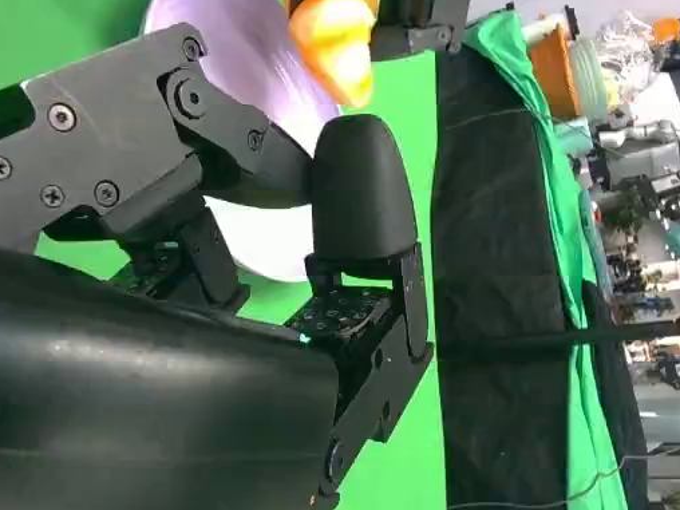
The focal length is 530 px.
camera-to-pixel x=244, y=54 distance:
13.2in.
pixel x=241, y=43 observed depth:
13.1in.
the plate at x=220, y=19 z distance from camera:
12.4in.
